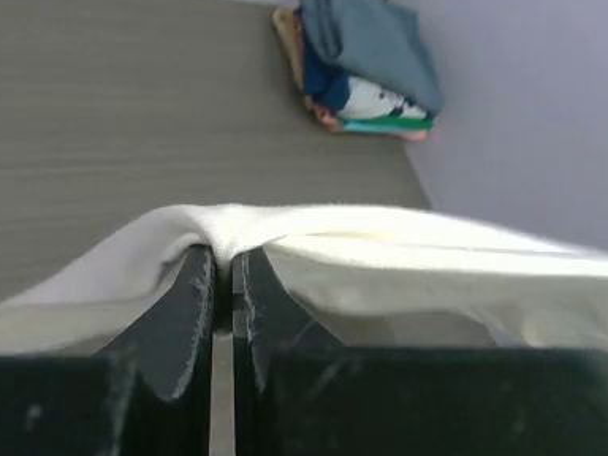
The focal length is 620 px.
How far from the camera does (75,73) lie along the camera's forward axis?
74.7 centimetres

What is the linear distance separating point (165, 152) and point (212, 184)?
74 millimetres

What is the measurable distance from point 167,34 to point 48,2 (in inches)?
6.78

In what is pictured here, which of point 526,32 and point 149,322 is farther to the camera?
point 526,32

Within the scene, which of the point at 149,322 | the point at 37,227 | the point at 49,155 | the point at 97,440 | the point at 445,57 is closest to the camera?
the point at 97,440

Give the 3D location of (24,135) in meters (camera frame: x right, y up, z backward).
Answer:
(-0.316, 0.104, -0.669)

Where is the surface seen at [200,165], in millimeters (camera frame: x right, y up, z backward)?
(-136, 82, -801)

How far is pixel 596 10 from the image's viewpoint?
2.935 ft

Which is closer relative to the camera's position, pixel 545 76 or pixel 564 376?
pixel 564 376

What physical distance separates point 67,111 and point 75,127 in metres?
0.02

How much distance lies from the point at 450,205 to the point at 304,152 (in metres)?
0.31

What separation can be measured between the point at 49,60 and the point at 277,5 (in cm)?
46.5

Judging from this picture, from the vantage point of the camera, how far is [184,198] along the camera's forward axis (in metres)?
0.76

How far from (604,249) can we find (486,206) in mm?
190

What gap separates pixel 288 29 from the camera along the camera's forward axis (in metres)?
1.00

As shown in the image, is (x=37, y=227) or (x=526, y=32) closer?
(x=37, y=227)

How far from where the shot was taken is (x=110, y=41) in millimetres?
803

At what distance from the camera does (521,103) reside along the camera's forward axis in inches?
38.94

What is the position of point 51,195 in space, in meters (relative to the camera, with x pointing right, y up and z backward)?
(-0.277, 0.035, -0.659)

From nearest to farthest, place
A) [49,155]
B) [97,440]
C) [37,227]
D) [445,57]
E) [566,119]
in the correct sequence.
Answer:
[97,440] < [37,227] < [49,155] < [566,119] < [445,57]

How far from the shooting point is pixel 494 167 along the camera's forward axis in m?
1.03

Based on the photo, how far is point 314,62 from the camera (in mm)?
932

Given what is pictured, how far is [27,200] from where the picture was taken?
2.103 ft
